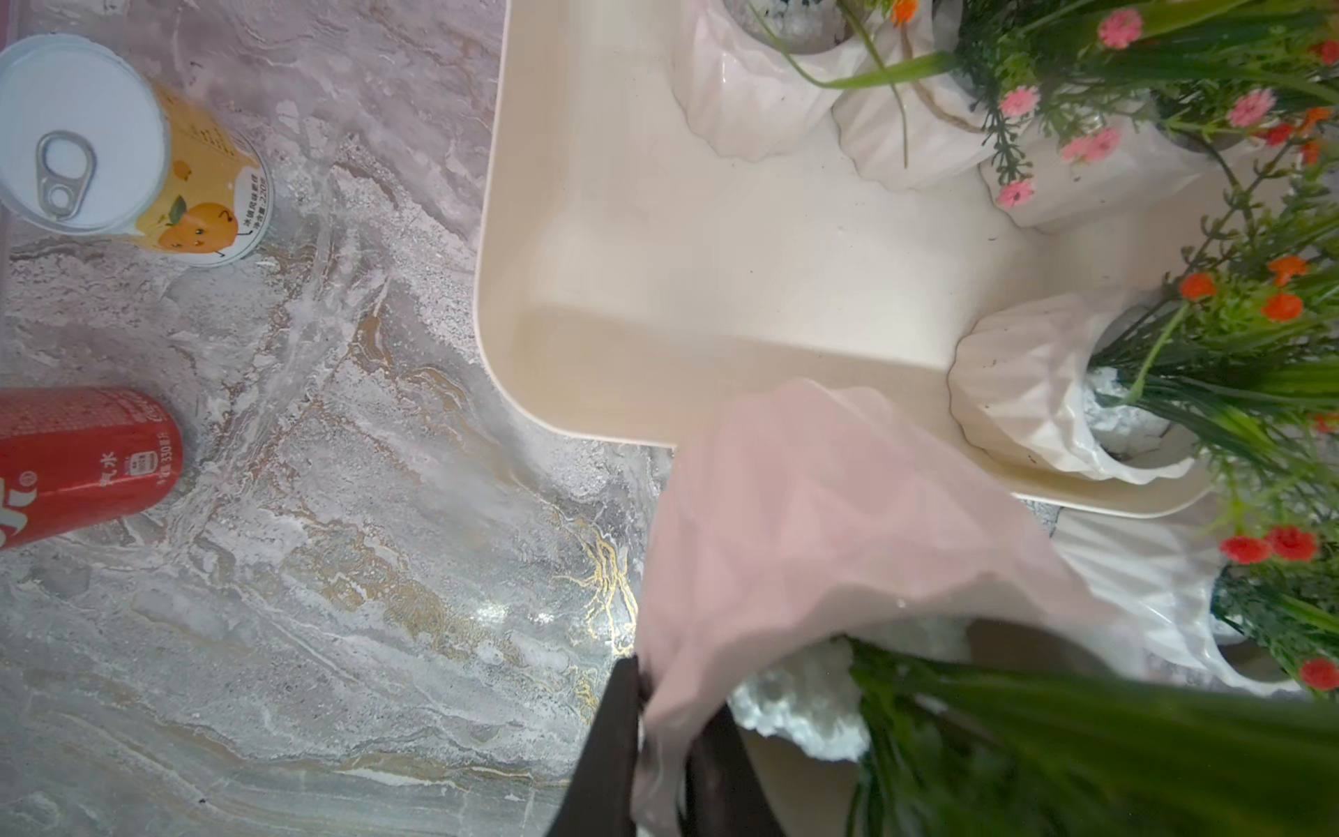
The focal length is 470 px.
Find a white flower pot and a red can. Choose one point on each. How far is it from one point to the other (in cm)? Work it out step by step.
White flower pot: at (1020, 364), depth ≈ 23.7 cm
Red can: at (114, 480), depth ≈ 22.0 cm
Offset in the image plane ≈ 44.2 cm
Depth offset = 23.7 - 22.0 = 1.7 cm
Total distance = sqrt(offset in the image plane^2 + depth offset^2) = sqrt(44.2^2 + 1.7^2) = 44.2 cm
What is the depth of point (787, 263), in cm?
27.7
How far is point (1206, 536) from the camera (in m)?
0.234
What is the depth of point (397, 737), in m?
0.282
